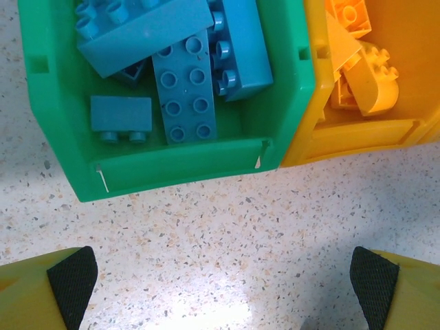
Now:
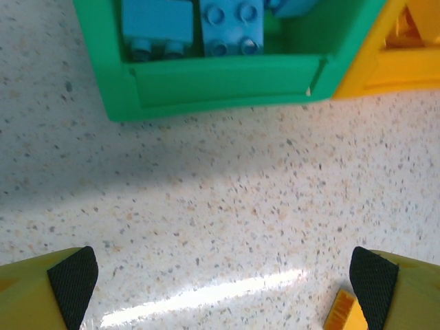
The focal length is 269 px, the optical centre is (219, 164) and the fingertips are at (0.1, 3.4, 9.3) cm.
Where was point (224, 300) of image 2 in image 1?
out of view
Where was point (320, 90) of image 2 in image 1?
[267, 163]
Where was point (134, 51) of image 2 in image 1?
[103, 141]
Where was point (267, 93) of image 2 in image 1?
[220, 170]
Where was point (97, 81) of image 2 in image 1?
[66, 173]
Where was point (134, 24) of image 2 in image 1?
[101, 120]
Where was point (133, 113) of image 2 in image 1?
[101, 195]
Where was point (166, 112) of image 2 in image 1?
[132, 191]
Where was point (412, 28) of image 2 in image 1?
[352, 97]
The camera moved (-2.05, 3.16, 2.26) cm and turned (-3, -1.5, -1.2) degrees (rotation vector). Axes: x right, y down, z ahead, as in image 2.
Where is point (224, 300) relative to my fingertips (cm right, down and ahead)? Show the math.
Match in image 1: out of view, so can't triangulate
Depth ≈ 17.0 cm
Right of the camera = (x − centre x) × depth ÷ focal length = (224 − 219) × 17.0 ÷ 269 = 0.3 cm
Down from the camera = (y − centre y) × depth ÷ focal length = (300 − 164) × 17.0 ÷ 269 = 8.6 cm
Offset = (right, down, depth) − fingertips = (0.3, 8.6, 17.0) − (0.1, 3.4, 9.3) = (0.2, 5.2, 7.7) cm
If I closed now, would that point be between the fingertips? no
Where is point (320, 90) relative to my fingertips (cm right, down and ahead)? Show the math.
Match in image 1: (267, 163)
Lens distortion: small
Without the rotation = (267, 163) rotated by (3, 1.5, 1.2) degrees = (275, 150)
Parallax in y = 150 − 90 = 60 px
Pixels from centre = 150 − 164 = -14 px
Depth = (focal length × move down − pixels from centre × move ahead) ÷ parallax = (269 × 3.16 − (-14) × 2.26) ÷ 60 = (850.04 − (-31.64)) ÷ 60 = 881.68 ÷ 60 = 14.7 cm
Right of the camera = (x − centre x) × depth ÷ focal length = (320 − 219) × 14.7 ÷ 269 = 5.5 cm
Down from the camera = (y − centre y) × depth ÷ focal length = (90 − 164) × 14.7 ÷ 269 = -4.0 cm
Offset = (right, down, depth) − fingertips = (5.5, -4.0, 14.7) − (0.1, 3.4, 9.3) = (5.4, -7.4, 5.4) cm
If I closed now, would that point be between the fingertips? no
